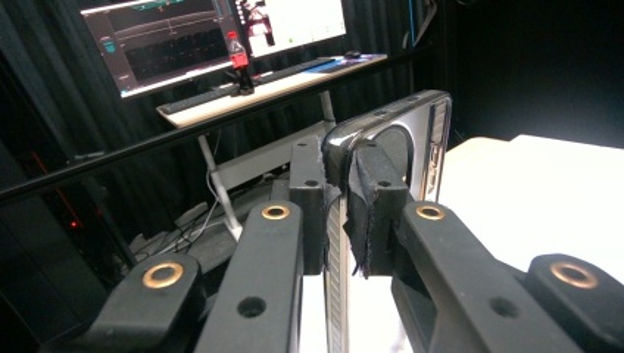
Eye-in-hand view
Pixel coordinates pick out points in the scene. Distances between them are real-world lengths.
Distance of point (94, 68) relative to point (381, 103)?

approx. 1.99 m

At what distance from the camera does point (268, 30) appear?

approx. 1.58 m

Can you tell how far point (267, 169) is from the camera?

approx. 1.86 m

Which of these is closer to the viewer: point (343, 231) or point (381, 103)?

point (343, 231)

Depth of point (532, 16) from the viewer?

approx. 1.15 m

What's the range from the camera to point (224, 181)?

approx. 1.73 m

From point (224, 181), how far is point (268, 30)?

approx. 0.82 m

